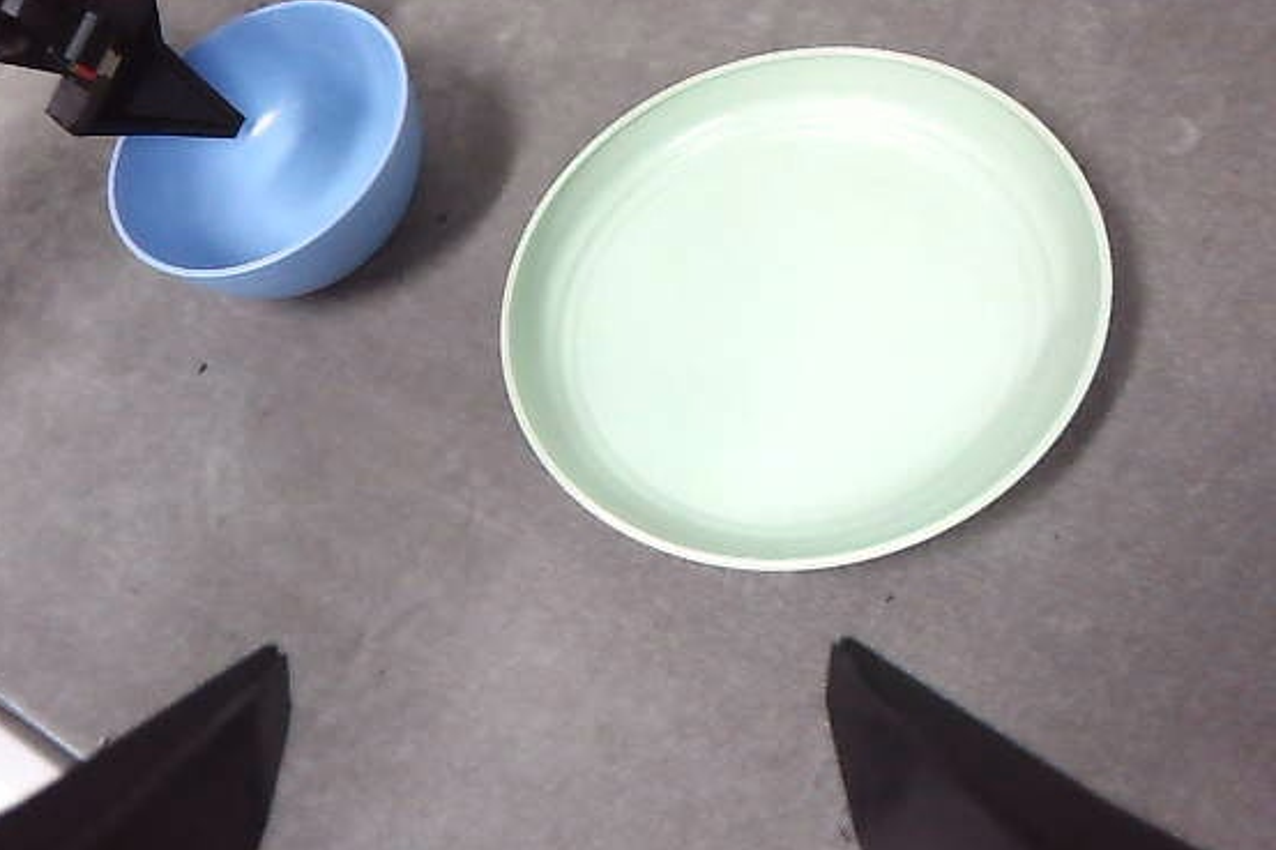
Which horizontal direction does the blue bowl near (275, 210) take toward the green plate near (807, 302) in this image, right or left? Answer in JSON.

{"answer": "right"}

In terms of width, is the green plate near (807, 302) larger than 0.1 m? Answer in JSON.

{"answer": true}

